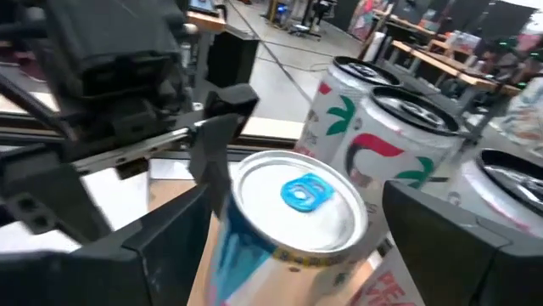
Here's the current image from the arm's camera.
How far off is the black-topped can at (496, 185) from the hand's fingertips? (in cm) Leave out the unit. 8
